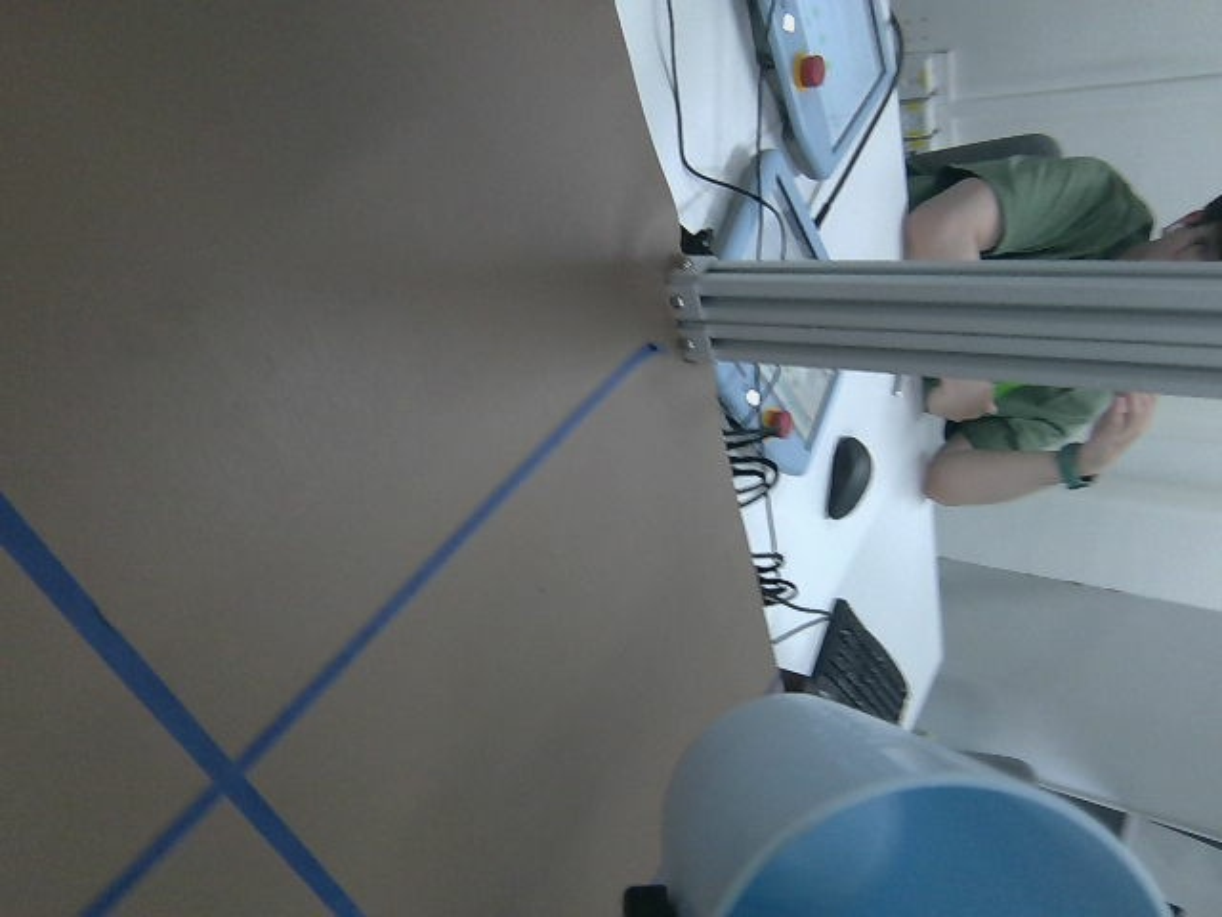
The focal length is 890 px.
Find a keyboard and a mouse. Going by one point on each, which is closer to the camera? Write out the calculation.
Keyboard: pixel (860, 677), depth: about 128.9 cm
Mouse: pixel (850, 459), depth: about 111.8 cm
Compare the depths: 111.8 < 128.9
Closer: mouse
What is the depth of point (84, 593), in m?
0.31
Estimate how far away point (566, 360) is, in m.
0.51
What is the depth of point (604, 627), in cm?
57.9
